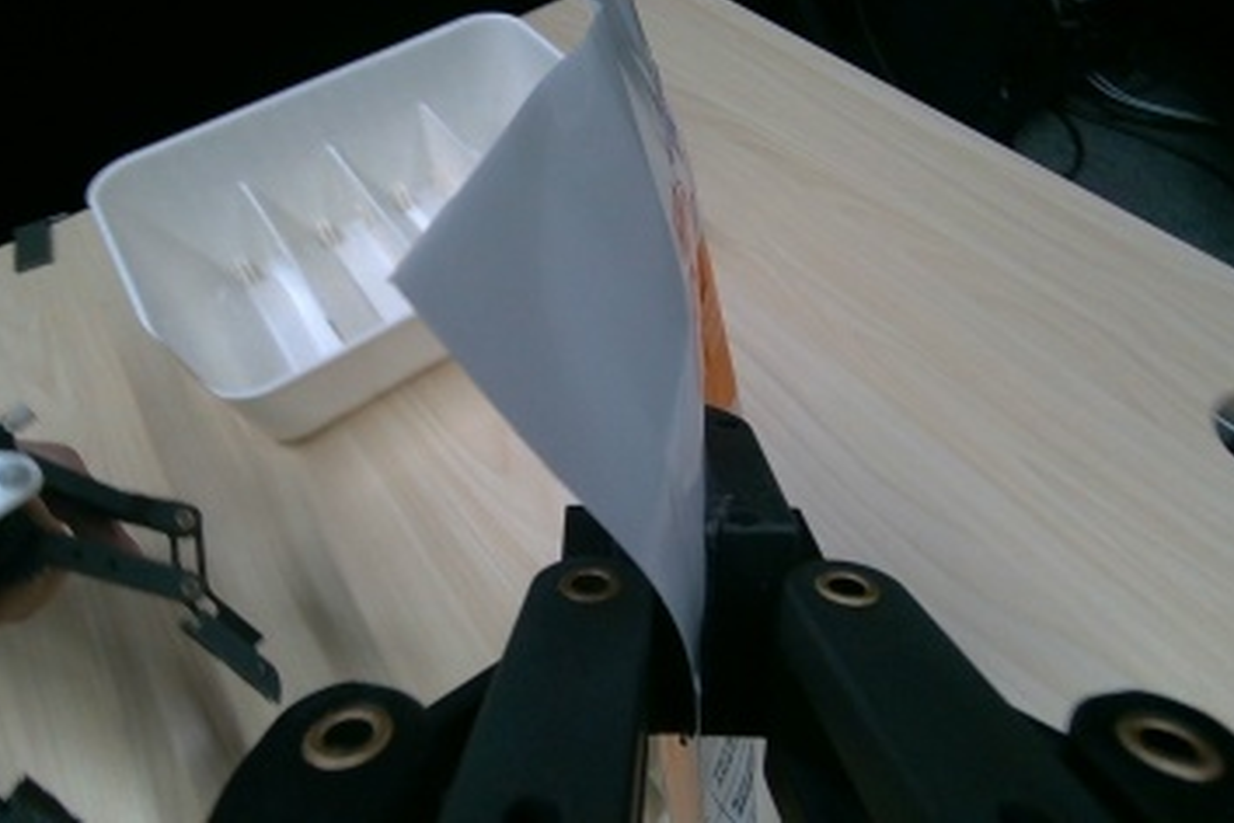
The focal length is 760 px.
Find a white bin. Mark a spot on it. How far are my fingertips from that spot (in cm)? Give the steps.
Where the fingertips would meet: pixel (657, 462), depth ~ 11.2 cm
White bin: pixel (263, 217), depth ~ 41.8 cm
Ahead = object depth - fingertip depth = 41.8 - 11.2 = 30.6 cm
Right of the fingertips ~ -19.4 cm
Down from the fingertips ~ -11.3 cm
Total distance = sqrt(ahead**2 + right**2 + down**2) = sqrt(30.6**2 + (-19.4)**2 + (-11.3)**2) = 38.0 cm
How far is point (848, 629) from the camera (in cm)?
6.6
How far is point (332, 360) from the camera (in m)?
0.337
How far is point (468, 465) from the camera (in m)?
0.358
